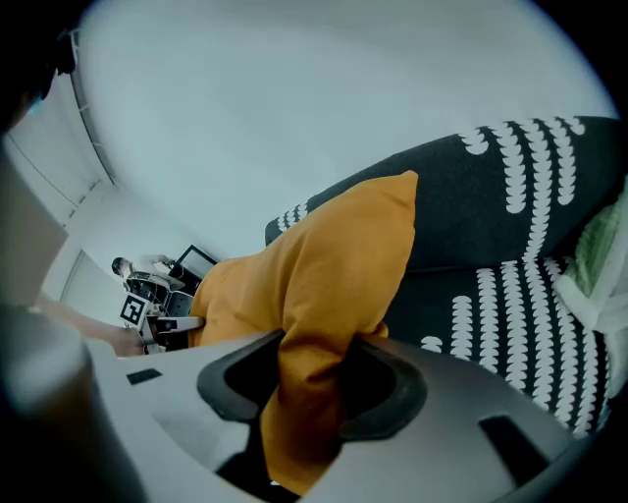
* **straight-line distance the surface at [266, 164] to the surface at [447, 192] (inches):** 19.2
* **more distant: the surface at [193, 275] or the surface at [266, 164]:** surface at [193, 275]
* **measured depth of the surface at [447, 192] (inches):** 8.6
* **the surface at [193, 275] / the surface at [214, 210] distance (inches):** 45.1
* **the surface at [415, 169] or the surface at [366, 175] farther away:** surface at [366, 175]
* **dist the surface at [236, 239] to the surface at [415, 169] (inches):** 41.1
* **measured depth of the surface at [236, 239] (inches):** 38.0
